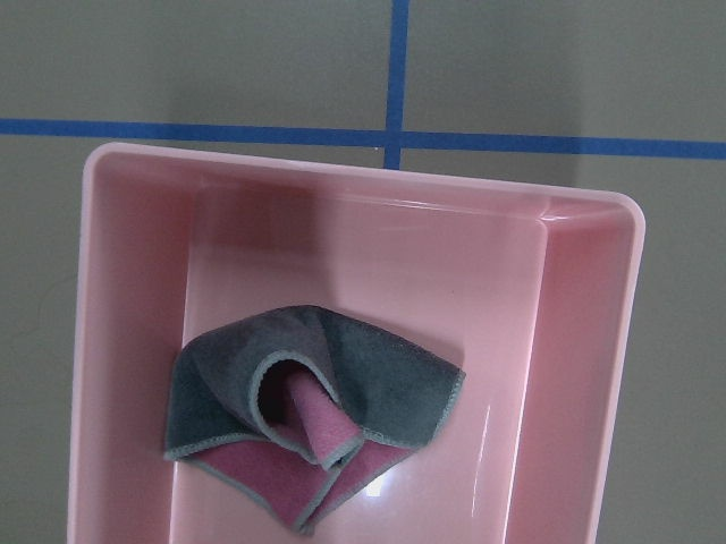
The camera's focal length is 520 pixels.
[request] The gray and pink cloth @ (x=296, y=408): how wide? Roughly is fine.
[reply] about 0.15 m
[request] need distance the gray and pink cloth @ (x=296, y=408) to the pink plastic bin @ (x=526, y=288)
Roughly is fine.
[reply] about 0.16 m
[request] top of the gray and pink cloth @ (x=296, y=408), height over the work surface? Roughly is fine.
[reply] about 0.08 m
